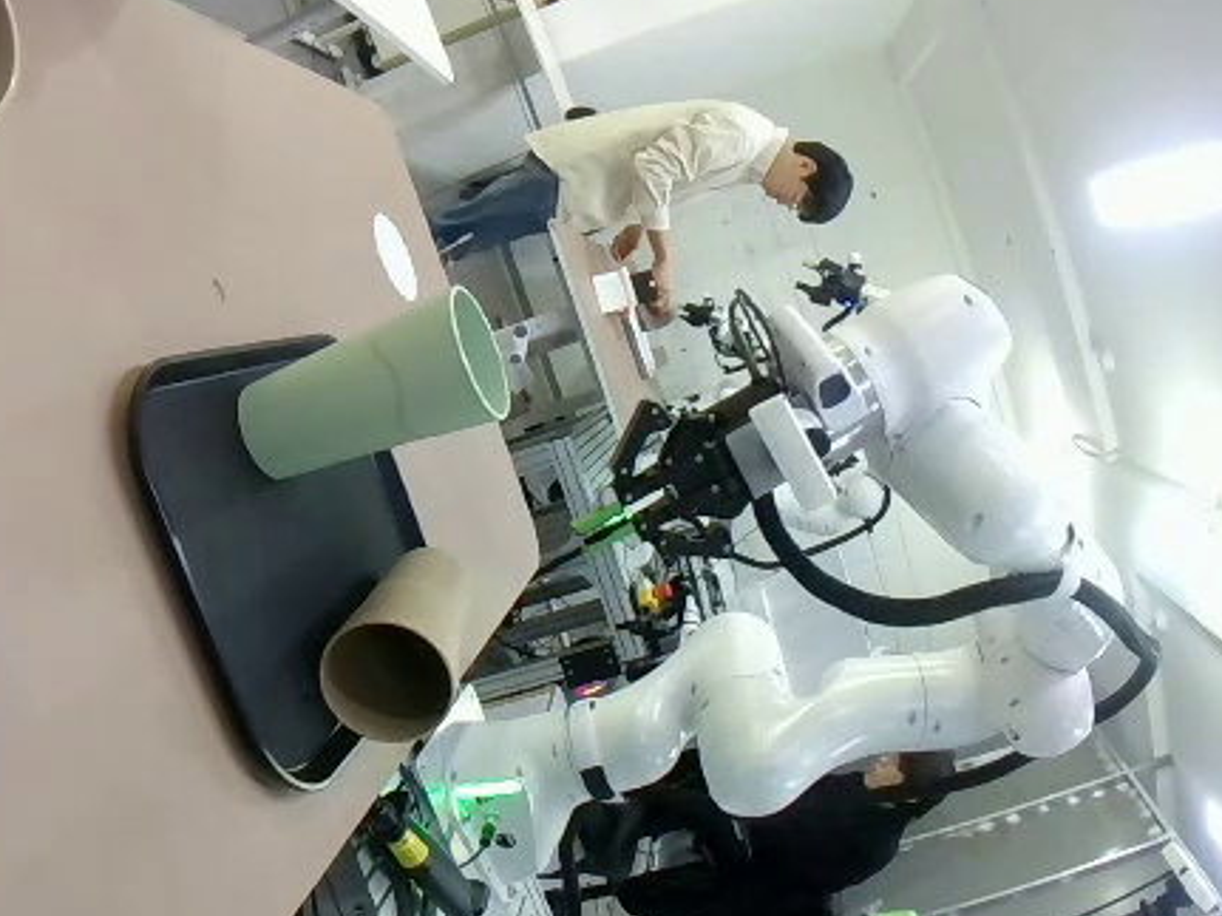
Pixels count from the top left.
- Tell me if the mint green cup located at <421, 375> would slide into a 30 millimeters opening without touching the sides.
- no
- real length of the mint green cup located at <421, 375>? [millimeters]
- 171 millimeters
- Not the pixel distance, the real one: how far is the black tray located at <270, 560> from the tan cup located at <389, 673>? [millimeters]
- 113 millimeters
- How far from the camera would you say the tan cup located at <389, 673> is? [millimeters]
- 676 millimeters
